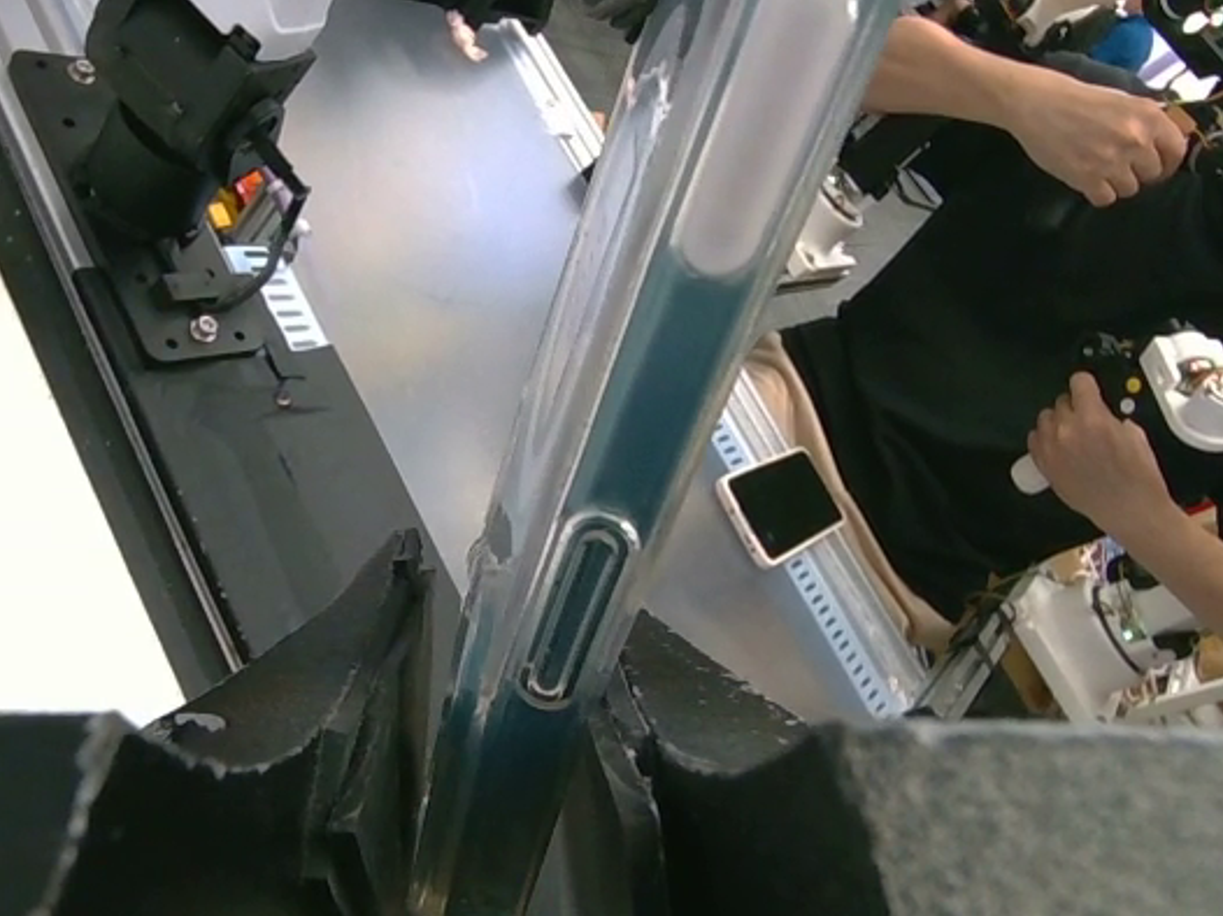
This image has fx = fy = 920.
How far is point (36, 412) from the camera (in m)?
0.379
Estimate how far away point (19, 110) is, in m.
0.438
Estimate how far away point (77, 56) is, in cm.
46.6
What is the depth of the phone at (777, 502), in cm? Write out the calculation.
Physical size ~ 7.6 cm
Edges: (756, 464), (803, 547)
Size in pixels = sqrt((803 - 756)**2 + (547 - 464)**2) = 95 px
Distance = focal length * physical size / size in pixels = 920 * 7.6 / 95 = 73.6 cm
